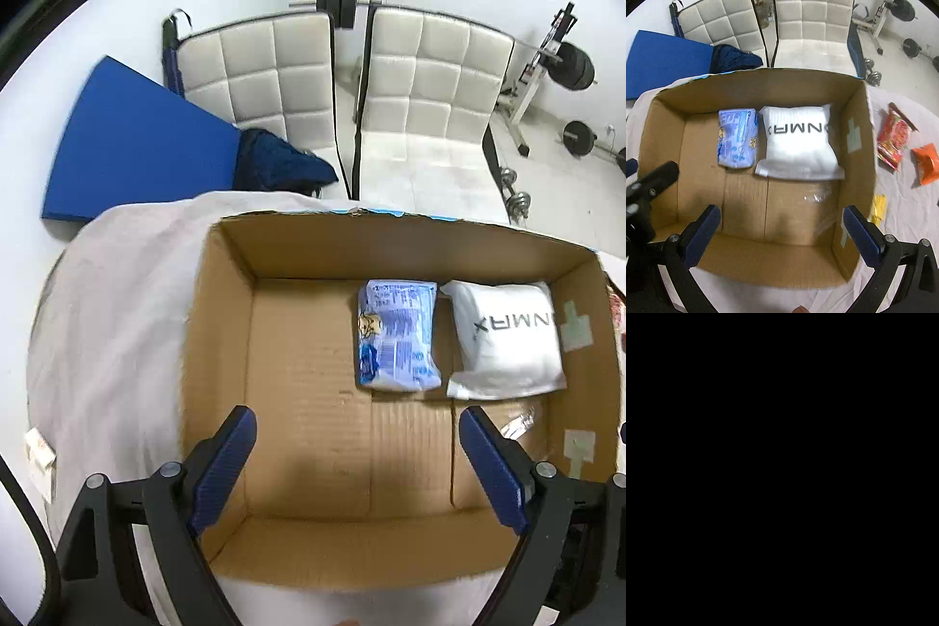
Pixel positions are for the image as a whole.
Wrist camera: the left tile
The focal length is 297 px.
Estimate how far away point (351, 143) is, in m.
0.743
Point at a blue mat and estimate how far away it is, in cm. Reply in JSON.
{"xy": [132, 149], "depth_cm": 32.0}
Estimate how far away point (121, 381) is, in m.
0.236
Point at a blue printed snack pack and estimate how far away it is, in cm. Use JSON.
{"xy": [397, 337], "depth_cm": 24.2}
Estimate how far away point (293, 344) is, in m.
0.271
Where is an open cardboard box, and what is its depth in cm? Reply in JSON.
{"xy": [220, 337], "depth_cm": 20.7}
